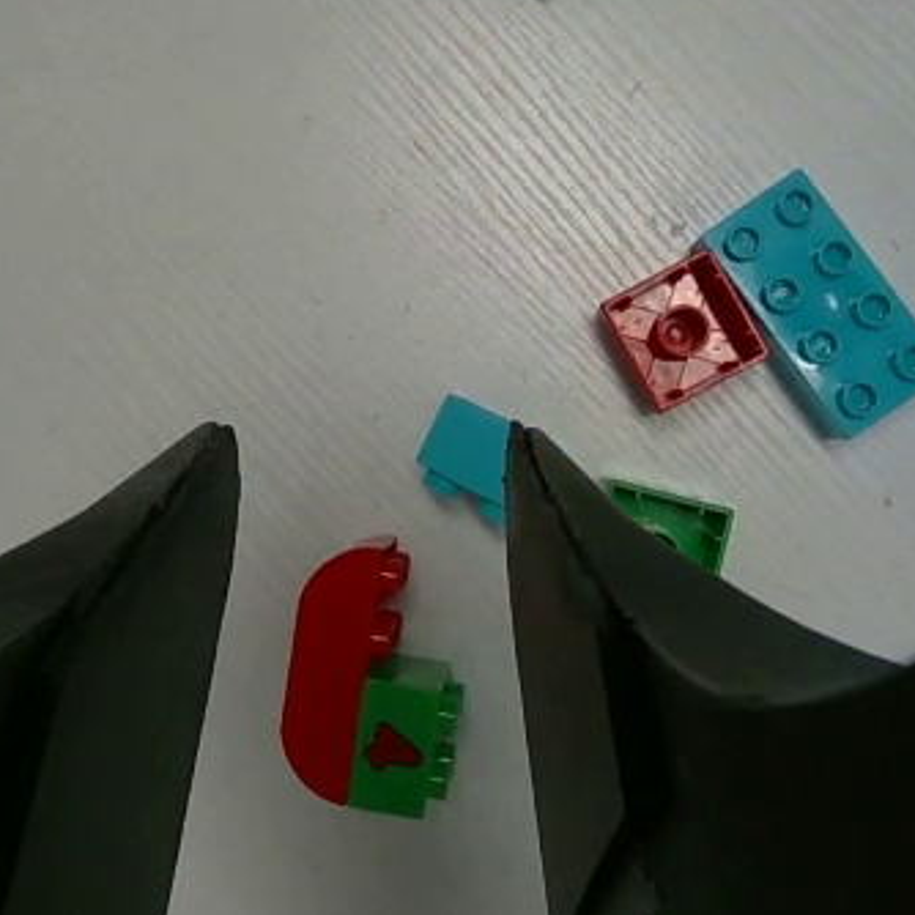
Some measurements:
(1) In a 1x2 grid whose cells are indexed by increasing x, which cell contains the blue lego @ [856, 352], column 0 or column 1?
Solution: column 1
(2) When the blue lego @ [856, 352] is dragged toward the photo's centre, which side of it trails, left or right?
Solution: right
